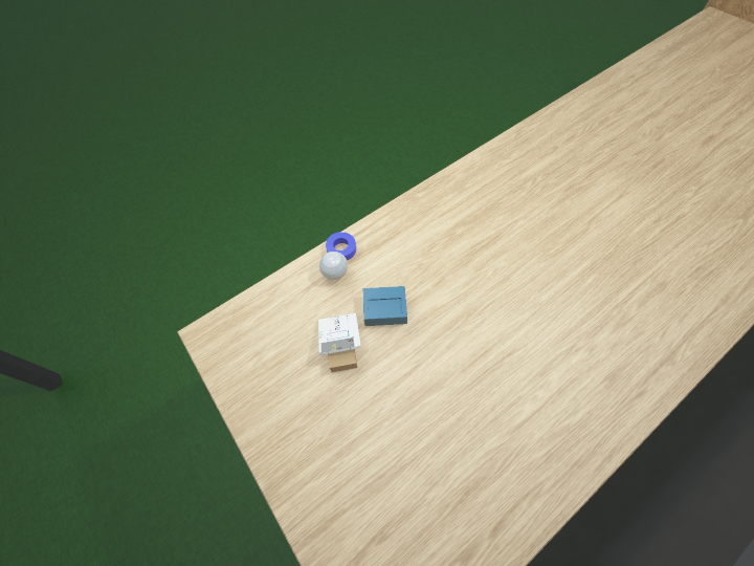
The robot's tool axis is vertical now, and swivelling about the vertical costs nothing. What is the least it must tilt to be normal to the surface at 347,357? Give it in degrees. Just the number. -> 1
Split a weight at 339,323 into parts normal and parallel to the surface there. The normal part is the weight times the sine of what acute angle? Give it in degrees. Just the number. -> 66
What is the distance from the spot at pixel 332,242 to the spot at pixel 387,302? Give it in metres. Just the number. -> 0.185
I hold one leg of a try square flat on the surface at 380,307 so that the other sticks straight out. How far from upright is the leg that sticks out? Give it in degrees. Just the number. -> 0
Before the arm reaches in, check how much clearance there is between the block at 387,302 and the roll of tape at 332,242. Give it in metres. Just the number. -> 0.092
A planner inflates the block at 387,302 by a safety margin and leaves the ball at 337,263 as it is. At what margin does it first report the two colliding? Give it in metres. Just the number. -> 0.052
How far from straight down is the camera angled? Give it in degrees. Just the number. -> 30
